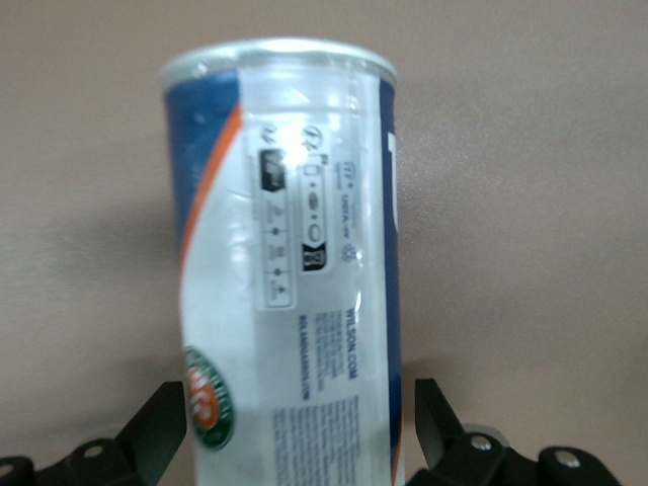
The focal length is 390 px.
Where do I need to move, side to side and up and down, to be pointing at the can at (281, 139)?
1 mm left and 93 mm up should do it.
